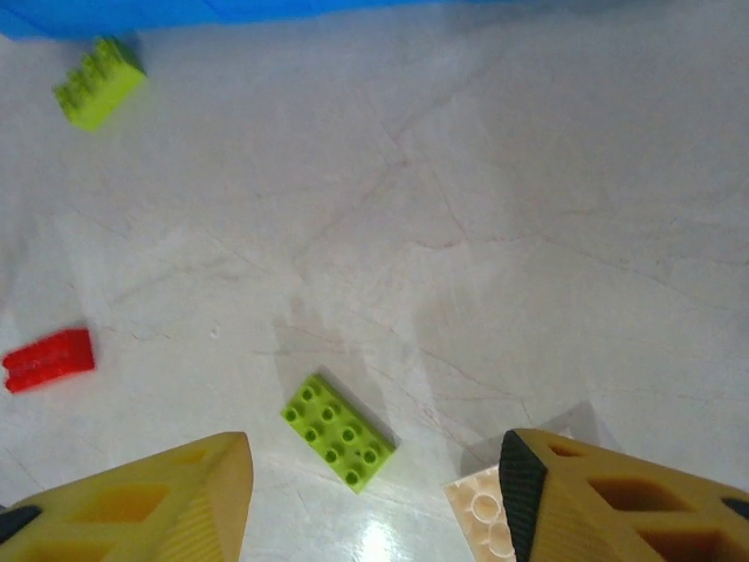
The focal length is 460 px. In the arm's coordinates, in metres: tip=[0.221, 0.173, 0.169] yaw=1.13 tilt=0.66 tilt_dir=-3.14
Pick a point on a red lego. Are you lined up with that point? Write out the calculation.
Red lego: pixel (47, 360)
Where the gripper would land if lowered straight down: (469, 384)
Error right in the image ≈ -0.289 m
Error up in the image ≈ 0.011 m
Image right, in the arm's axes = (cos(yaw), sin(yaw)) = (cos(1.13), sin(1.13)) = (0.427, 0.904)
Image up, in the arm's axes = (-sin(yaw), cos(yaw)) = (-0.904, 0.427)
Move = error right × image right + error up × image up = -0.289 × (0.427, 0.904) + 0.011 × (-0.904, 0.427) = (-0.133, -0.257) m
Target = tip + move = (0.221, 0.173) + (-0.133, -0.257) = (0.088, -0.084) m
Distance to move = √((-0.133)² + (-0.257)²) = 0.289 m
Lined up (within 0.02 m)? 0.289 ≥ 0.02, so no
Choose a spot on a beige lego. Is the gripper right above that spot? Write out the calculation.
Beige lego: pixel (482, 515)
Where the gripper would land if lowered straight down: (469, 384)
Error right in the image ≈ 0.007 m
Error up in the image ≈ -0.059 m
Image right, in the arm's axes = (cos(yaw), sin(yaw)) = (cos(1.13), sin(1.13)) = (0.427, 0.904)
Image up, in the arm's axes = (-sin(yaw), cos(yaw)) = (-0.904, 0.427)
Move = error right × image right + error up × image up = 0.007 × (0.427, 0.904) + (-0.059) × (-0.904, 0.427) = (0.056, -0.019) m
Target = tip + move = (0.221, 0.173) + (0.056, -0.019) = (0.277, 0.154) m
Distance to move = √(0.056² + (-0.019)²) = 0.059 m
Lined up (within 0.02 m)? 0.059 ≥ 0.02, so no
